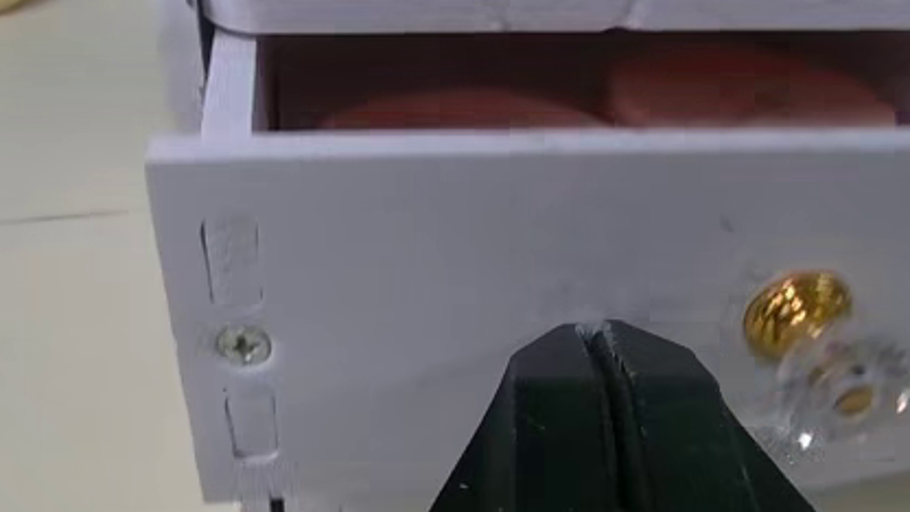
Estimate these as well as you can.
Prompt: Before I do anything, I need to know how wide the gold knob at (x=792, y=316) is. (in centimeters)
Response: Somewhere near 1.4 centimeters.

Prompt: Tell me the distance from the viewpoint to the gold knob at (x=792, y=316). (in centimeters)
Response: I'd estimate 10.9 centimeters.

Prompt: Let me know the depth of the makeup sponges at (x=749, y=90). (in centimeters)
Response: Maybe 15.9 centimeters.

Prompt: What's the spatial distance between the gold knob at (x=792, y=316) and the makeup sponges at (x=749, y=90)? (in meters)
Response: 0.065 meters

